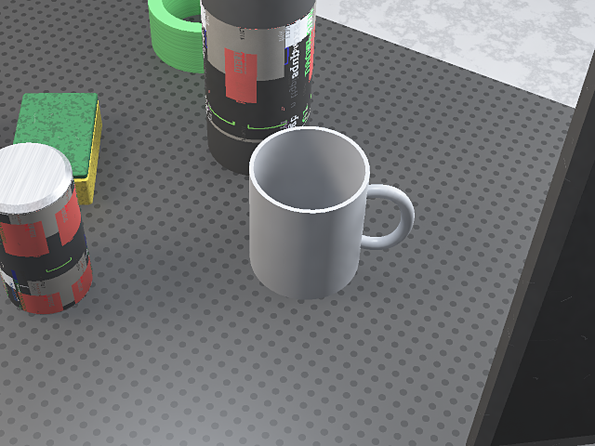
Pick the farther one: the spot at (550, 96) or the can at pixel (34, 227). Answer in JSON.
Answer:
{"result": "spot at (550, 96)"}
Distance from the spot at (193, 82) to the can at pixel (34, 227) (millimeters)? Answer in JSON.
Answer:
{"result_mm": 297}
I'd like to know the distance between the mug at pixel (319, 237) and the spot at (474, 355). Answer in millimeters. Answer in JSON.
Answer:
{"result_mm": 145}
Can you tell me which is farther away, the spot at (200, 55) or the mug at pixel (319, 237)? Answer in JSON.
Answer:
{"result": "spot at (200, 55)"}
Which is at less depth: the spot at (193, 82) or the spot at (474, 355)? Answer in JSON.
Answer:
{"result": "spot at (474, 355)"}
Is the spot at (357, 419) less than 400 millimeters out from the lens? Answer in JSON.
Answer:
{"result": false}
